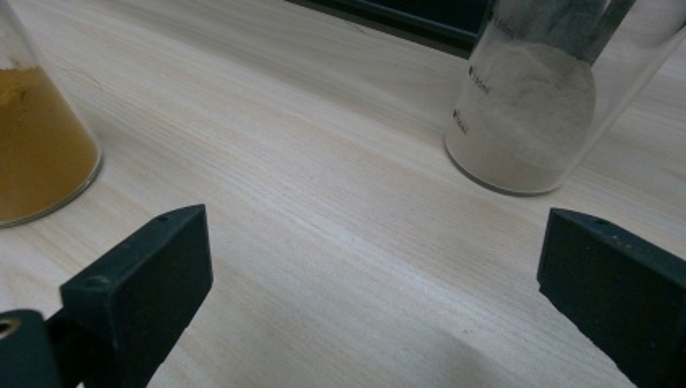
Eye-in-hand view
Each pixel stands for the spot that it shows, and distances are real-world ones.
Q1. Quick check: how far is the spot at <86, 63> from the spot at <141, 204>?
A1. About 0.123 m

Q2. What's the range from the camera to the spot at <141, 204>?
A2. About 0.141 m

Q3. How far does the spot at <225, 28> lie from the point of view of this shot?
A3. About 0.239 m

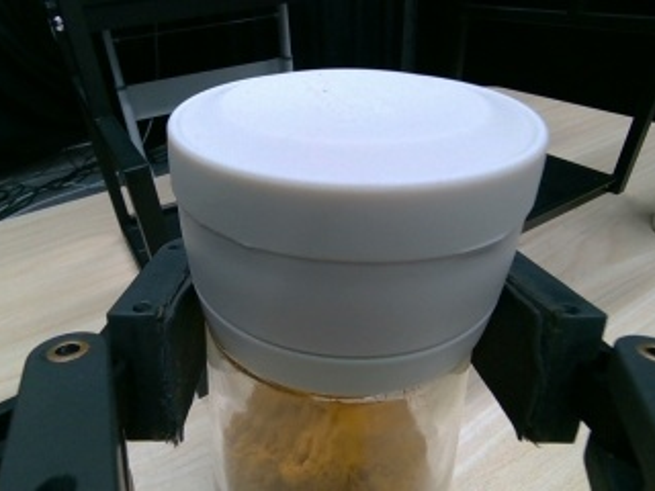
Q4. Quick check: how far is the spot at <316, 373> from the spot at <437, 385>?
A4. About 0.021 m

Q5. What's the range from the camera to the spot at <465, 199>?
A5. About 0.051 m

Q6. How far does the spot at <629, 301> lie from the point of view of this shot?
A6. About 0.295 m

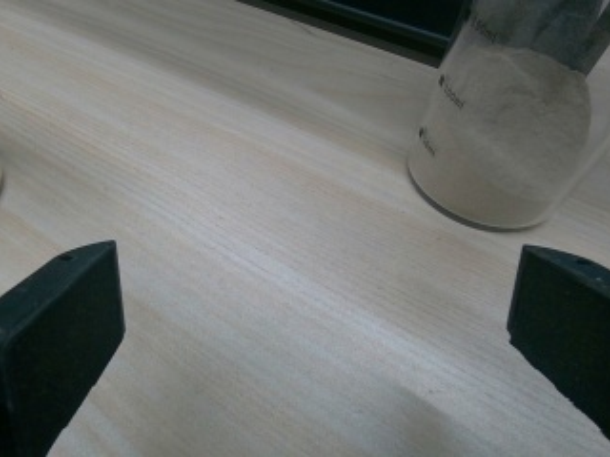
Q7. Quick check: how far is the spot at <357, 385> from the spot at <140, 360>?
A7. About 0.061 m

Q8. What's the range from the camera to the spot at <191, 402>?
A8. About 0.107 m

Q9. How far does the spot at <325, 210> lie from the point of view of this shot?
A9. About 0.155 m

